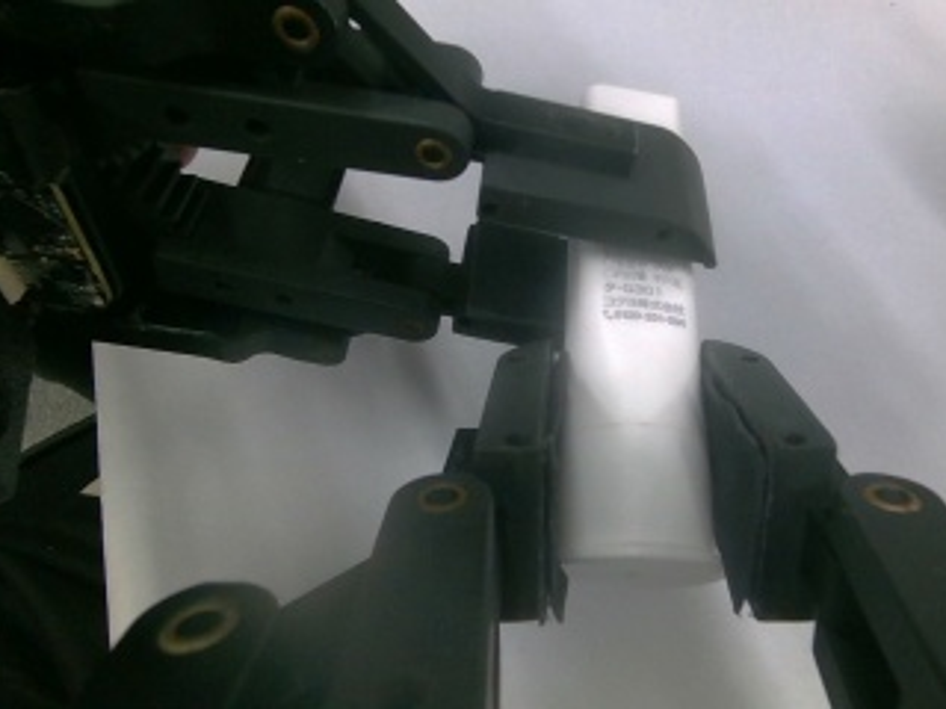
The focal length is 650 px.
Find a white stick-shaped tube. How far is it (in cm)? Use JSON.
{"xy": [634, 488], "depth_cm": 7.5}
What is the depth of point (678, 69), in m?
0.206
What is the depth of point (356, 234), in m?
0.126
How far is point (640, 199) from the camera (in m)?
0.084
